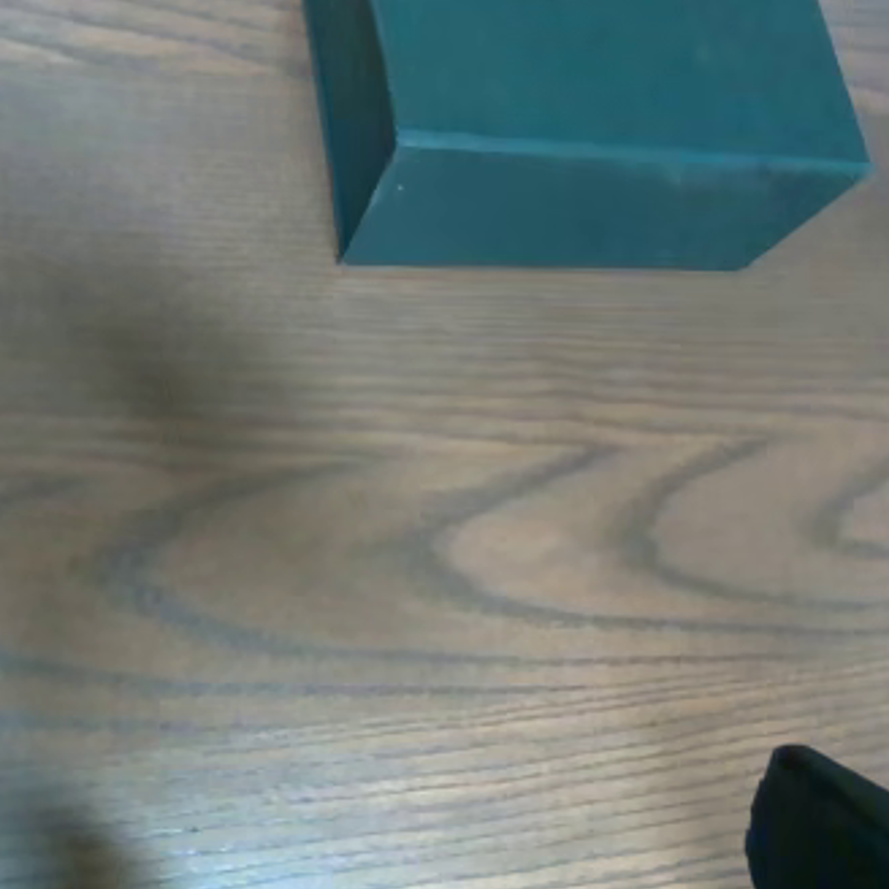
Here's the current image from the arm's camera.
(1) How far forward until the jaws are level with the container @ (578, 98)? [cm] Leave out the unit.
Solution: 27.2
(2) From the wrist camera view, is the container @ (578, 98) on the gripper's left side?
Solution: Nope
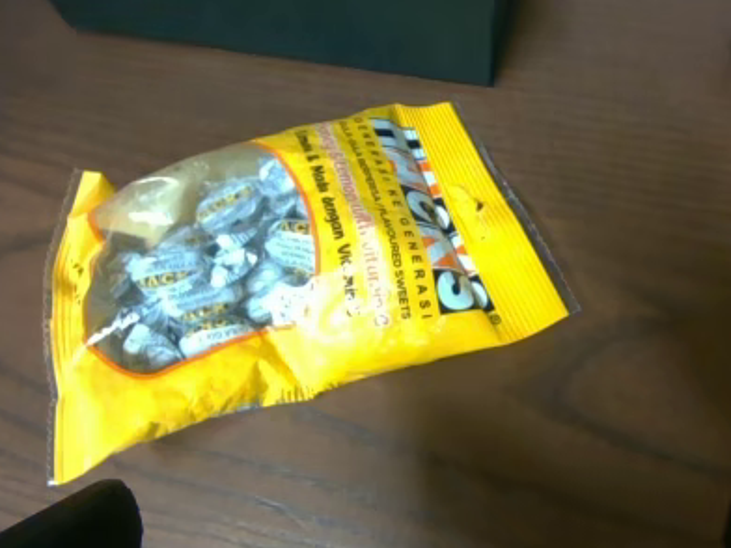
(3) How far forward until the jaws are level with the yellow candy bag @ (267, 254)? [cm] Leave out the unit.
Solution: 10.8
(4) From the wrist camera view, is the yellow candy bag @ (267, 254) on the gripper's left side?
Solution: Yep
